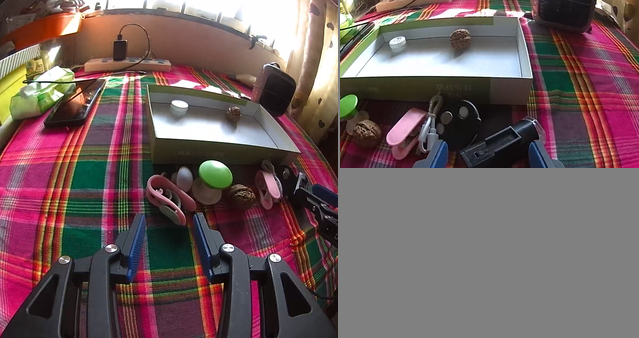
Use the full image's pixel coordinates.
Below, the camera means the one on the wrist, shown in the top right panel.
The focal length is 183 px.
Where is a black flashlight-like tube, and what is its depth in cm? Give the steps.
Position in the image: (503, 140)
Endpoints: (496, 132), (511, 163)
Size in pixels = √((511 − 496)² + (163 − 132)²) = 34 px
Actual size ≈ 2.6 cm
Depth = focal length × actual size ÷ size in pixels = 183 × 2.6 ÷ 34 = 14.0 cm
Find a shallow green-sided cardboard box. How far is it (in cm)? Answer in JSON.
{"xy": [431, 80], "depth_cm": 16.3}
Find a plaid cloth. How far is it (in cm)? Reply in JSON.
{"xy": [591, 89], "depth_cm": 20.0}
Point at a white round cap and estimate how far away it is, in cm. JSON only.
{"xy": [397, 43], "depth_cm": 24.6}
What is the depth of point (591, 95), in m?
0.193
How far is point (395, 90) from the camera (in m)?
0.175
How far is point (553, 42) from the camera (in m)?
0.275
